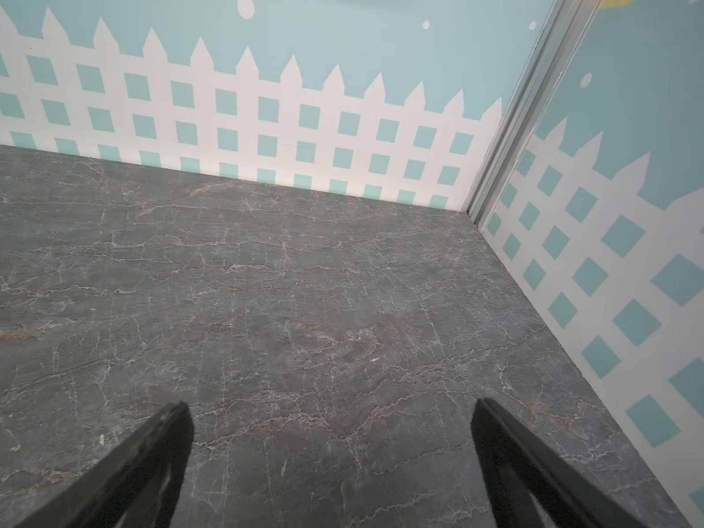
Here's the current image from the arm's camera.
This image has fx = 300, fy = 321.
Operator: What distance separates point (x=76, y=402) from the camera, in m? Return JSON.
Robot: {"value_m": 0.176}
Operator: Give me the depth of point (x=99, y=97). Answer in m. Return JSON.
Robot: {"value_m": 0.386}
Operator: Find the distance between point (x=108, y=361) and the camera. Answer in m. Return JSON.
Robot: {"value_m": 0.198}
Operator: Where along the depth axis is point (x=251, y=289), counting from the camera, in m? Return JSON.
Robot: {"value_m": 0.277}
Operator: Estimate the true distance between point (x=43, y=474) and point (x=76, y=402). Answer in m. Return JSON.
Robot: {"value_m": 0.037}
Operator: Is point (x=43, y=474) nearer to the camera than point (x=346, y=83), or the other way round? Return JSON.
Robot: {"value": "point (x=43, y=474)"}
Operator: Please tell me the depth of point (x=417, y=382) as seen from the camera. Answer in m. Return JSON.
Robot: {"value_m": 0.244}
